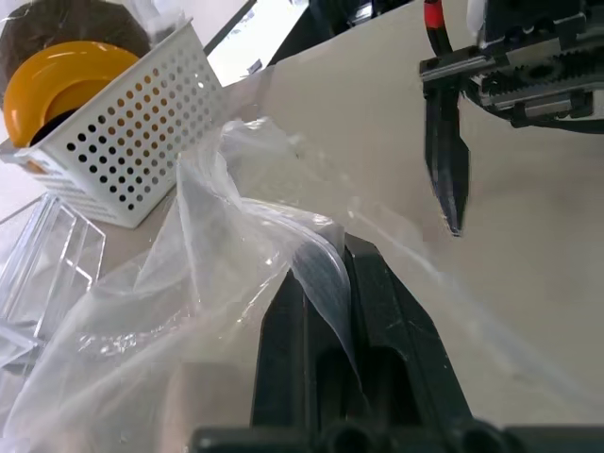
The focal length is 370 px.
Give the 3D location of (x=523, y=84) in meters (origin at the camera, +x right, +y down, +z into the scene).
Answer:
(0.092, -0.060, 0.154)

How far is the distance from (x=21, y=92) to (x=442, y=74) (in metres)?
0.50

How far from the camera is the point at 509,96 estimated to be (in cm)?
16.2

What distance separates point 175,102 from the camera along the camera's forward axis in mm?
489

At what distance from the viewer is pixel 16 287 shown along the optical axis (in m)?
0.35

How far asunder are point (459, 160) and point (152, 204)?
0.40 metres

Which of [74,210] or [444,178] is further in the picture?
[74,210]

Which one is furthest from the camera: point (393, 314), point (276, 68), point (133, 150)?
point (276, 68)

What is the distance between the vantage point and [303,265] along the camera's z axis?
7.4 cm

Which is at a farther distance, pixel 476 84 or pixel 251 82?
pixel 251 82

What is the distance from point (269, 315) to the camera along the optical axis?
68 millimetres

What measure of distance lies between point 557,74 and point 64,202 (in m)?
0.50

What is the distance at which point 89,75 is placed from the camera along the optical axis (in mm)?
462

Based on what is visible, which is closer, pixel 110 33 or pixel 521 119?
pixel 521 119

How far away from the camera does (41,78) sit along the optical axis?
1.462ft

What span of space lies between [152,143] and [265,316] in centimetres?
46.2

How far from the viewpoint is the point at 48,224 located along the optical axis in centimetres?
42.1

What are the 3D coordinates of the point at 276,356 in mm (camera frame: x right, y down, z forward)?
(-4, 21, 61)

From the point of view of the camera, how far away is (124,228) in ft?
1.59

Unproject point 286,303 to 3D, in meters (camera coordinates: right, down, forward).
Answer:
(-0.003, 0.014, 0.069)

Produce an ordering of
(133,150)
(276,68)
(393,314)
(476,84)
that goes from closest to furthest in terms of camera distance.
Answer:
(393,314)
(476,84)
(133,150)
(276,68)

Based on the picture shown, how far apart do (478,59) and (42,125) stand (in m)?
0.51

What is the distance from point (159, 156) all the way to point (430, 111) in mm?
395
